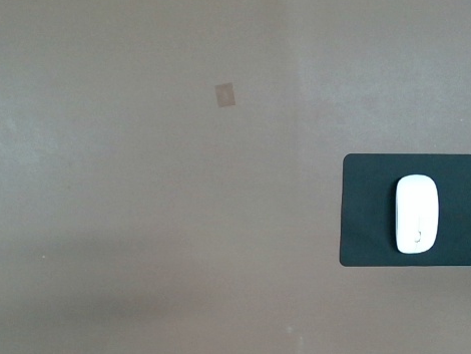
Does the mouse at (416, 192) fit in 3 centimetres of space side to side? Nope
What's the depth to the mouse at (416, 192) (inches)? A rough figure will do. 21 inches
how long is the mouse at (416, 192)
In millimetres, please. 110 millimetres
